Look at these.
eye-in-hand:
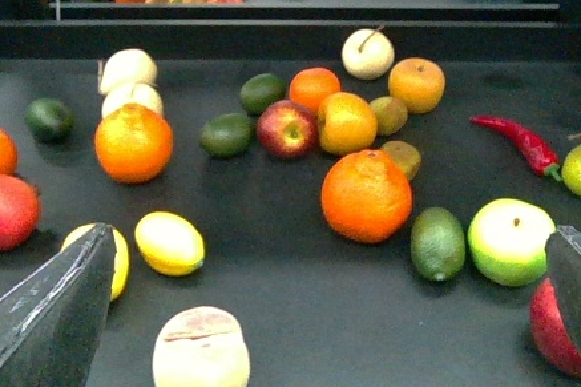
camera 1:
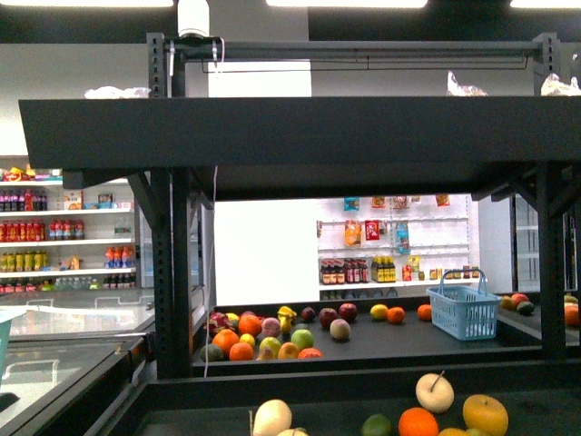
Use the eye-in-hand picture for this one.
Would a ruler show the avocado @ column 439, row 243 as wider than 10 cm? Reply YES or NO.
NO
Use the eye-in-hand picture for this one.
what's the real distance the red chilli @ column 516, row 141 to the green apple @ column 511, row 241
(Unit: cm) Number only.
27.8
